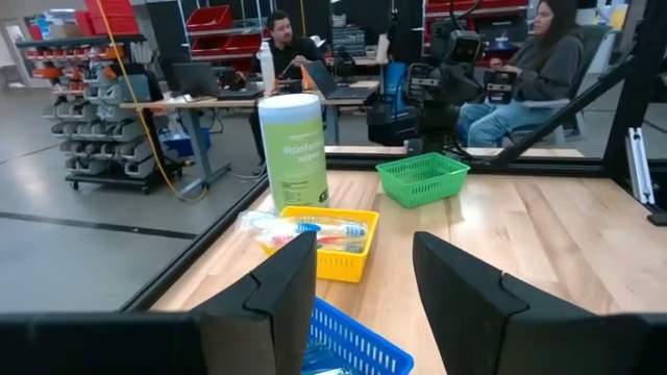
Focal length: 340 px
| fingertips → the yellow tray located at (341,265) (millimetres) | 353 |
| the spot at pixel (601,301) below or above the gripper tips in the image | below |
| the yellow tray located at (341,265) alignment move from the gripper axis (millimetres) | left 5, then down 193 |
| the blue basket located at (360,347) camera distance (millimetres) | 321 |
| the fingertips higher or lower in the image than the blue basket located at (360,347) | higher |
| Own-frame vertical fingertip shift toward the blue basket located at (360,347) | down |
